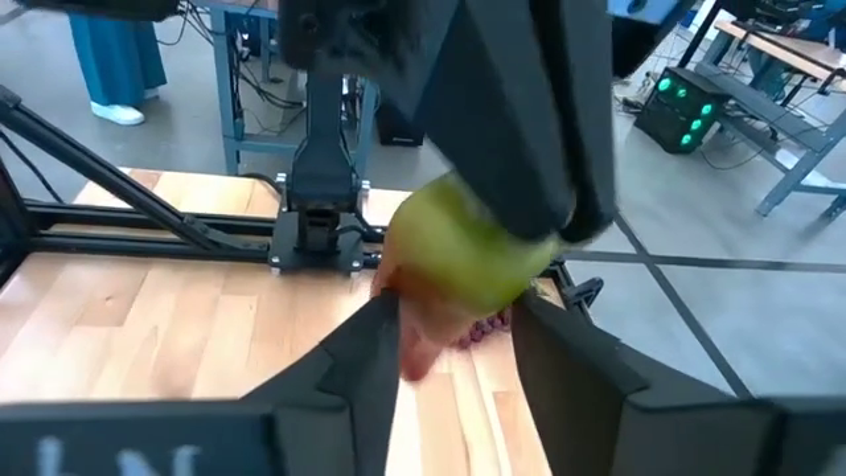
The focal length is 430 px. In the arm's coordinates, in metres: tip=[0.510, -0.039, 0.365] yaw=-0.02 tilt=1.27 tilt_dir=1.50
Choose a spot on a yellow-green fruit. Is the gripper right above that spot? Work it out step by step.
Yellow-green fruit: at (455, 245)
Going straight down, the gripper lands at: (462, 309)
Error right in the image ≈ -0.008 m
Error up in the image ≈ -0.007 m, after correcting for the viewing angle (in raw pixels, the point is above the landing spot)
Image right, in the arm's axes = (cos(yaw), sin(yaw)) = (cos(-0.02), sin(-0.02)) = (1.000, -0.020)
Image up, in the arm's axes = (-sin(yaw), cos(yaw)) = (0.020, 1.000)
Move = error right * image right + error up * image up = -0.008 * (1.000, -0.020) + (-0.007) * (0.020, 1.000) = (-0.008, -0.007) m
Goal = tip + move = (0.510, -0.039) + (-0.008, -0.007) = (0.502, -0.046) m
Length of the move = sqrt((-0.008)^2 + (-0.007)^2) = 0.011 m
Lined up (within 0.02 m)? 0.011 < 0.02, so yes
